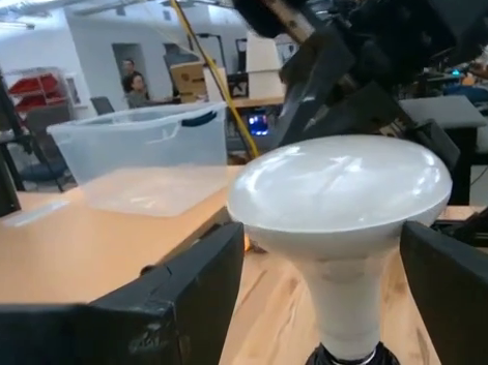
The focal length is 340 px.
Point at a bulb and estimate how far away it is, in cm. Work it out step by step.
Pixel: (326, 194)
Opposite edges: (234, 182), (385, 255)
Size in pixels = √((385 − 234)² + (255 − 182)²) = 168 px
Actual size ≈ 6.7 cm
Depth = focal length × actual size / size in pixels = 340 × 6.7 / 168 = 13.6 cm
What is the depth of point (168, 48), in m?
5.746
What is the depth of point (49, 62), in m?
5.065
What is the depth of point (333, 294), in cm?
14.3
